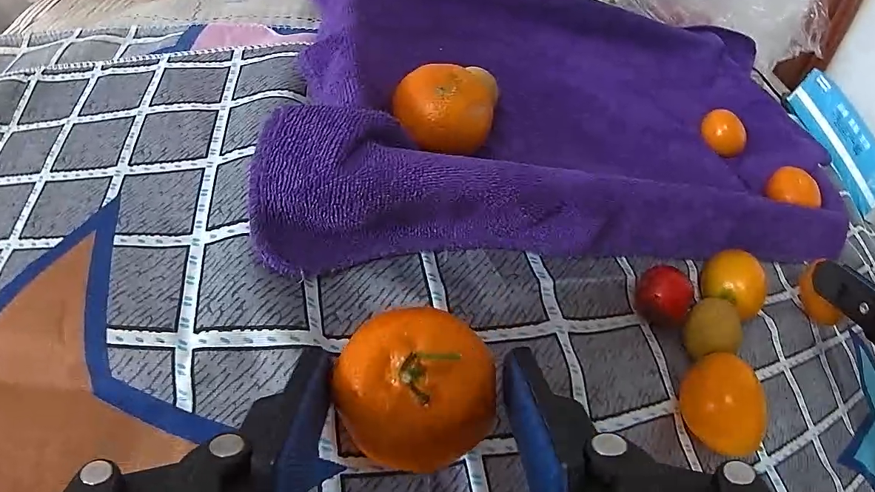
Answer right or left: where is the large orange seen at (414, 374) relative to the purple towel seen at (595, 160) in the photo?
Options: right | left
left
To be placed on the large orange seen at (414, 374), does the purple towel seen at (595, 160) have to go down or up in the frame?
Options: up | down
down
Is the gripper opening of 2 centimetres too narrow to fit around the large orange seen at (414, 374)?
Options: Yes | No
Yes
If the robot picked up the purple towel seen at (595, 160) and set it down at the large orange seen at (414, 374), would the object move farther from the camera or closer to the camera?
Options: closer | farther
closer
